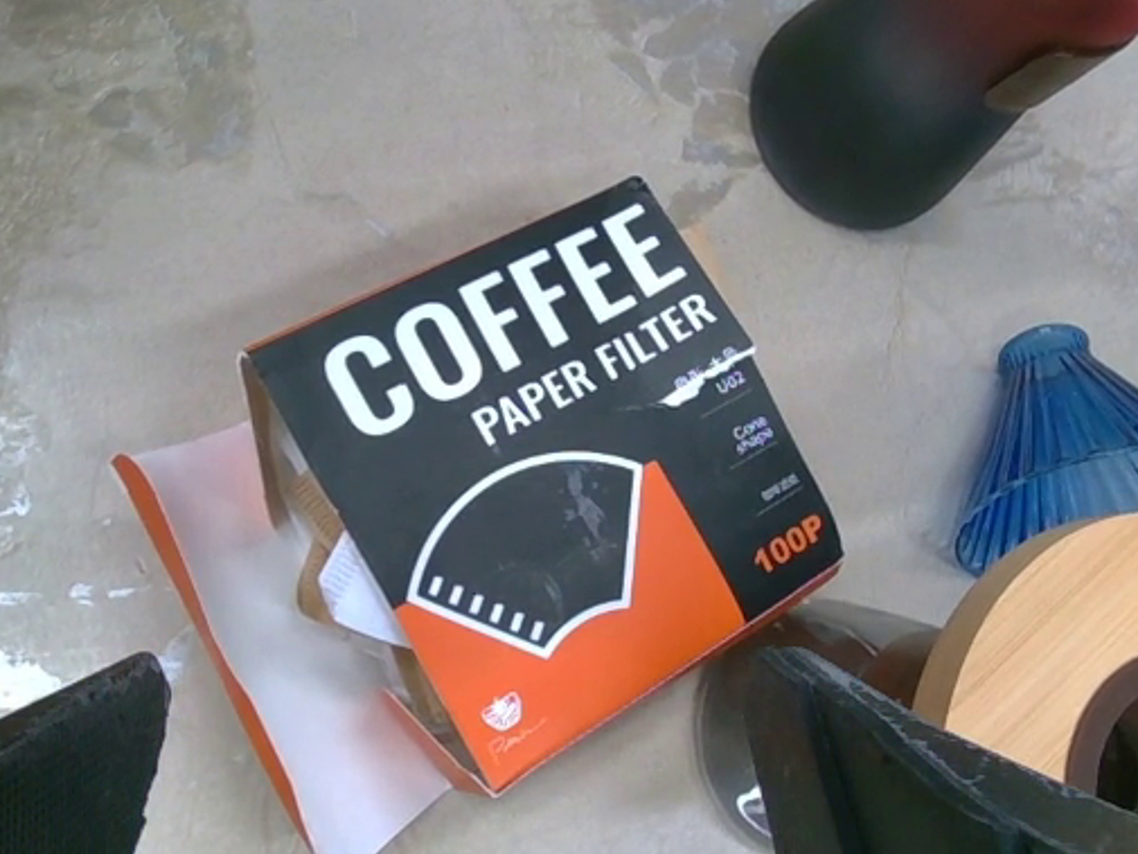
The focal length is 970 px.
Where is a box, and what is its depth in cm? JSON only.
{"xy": [539, 519], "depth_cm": 26.3}
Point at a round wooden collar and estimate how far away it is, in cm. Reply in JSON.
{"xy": [1116, 643], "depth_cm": 20.1}
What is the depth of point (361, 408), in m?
0.26
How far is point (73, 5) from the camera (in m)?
0.30
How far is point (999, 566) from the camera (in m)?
0.20
